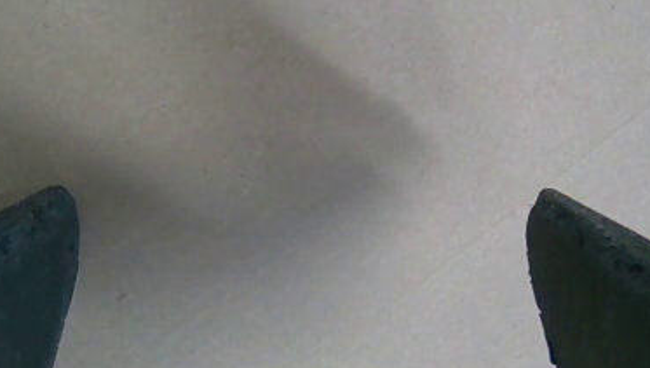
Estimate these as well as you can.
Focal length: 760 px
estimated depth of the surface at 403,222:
18.1 cm
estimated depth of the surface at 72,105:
14.2 cm
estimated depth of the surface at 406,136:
17.2 cm
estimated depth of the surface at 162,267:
16.3 cm
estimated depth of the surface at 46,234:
13.3 cm
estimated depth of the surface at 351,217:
17.5 cm
